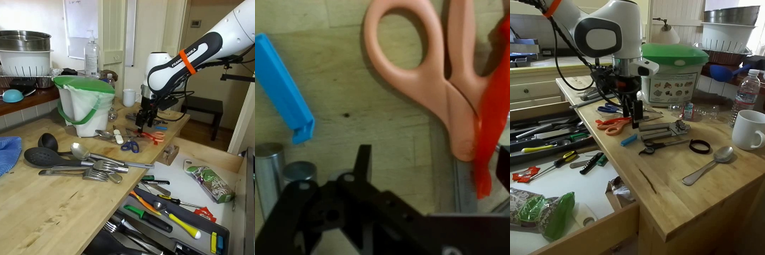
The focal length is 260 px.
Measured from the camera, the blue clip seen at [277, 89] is 14.3 cm away.
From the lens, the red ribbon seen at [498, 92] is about 14.3 cm away.
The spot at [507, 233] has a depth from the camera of 8.6 cm.
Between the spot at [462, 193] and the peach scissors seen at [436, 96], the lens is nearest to the peach scissors seen at [436, 96].
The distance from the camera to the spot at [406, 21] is 13.9 cm.
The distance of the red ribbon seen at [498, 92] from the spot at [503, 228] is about 7.9 cm.
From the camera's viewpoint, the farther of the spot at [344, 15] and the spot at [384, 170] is the spot at [384, 170].
